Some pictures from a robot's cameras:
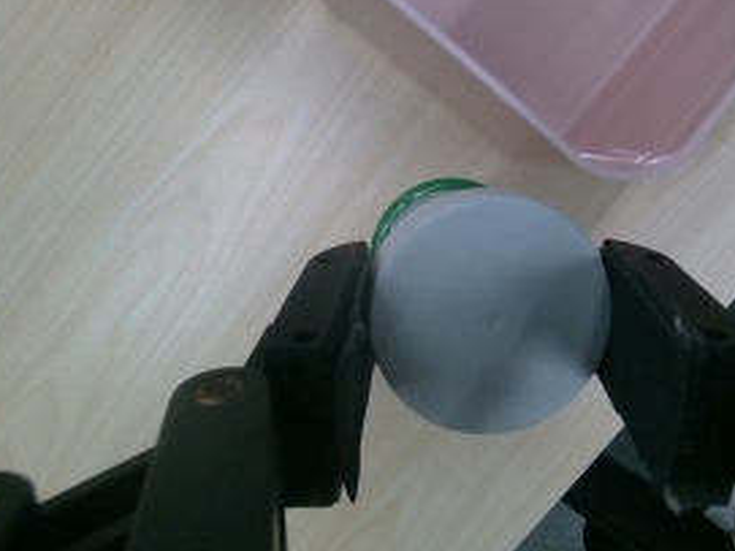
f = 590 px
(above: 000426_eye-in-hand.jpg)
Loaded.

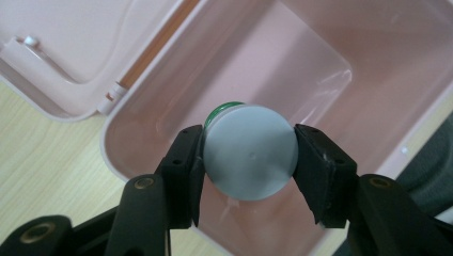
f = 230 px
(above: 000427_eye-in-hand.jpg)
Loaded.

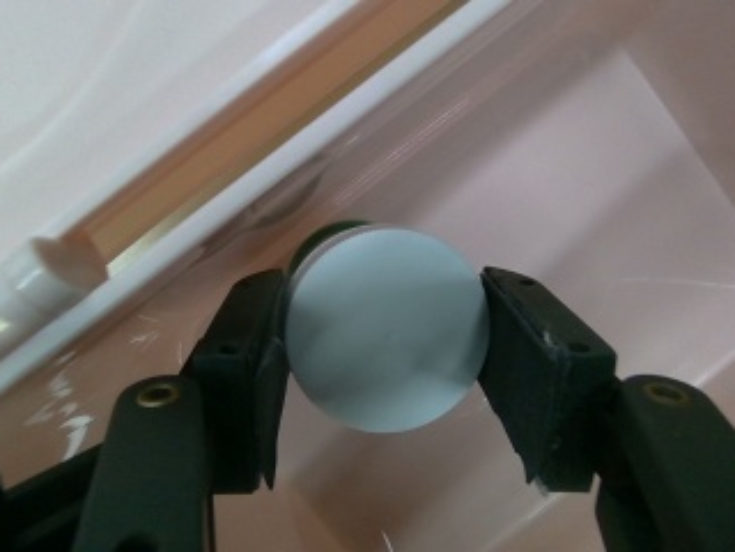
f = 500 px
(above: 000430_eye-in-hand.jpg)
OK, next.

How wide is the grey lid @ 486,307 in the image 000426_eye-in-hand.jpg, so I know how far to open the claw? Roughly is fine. The grey lid @ 486,307 in the image 000426_eye-in-hand.jpg: about 4 centimeters.
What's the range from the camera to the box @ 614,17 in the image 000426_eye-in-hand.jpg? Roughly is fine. Depth: 28 centimeters.
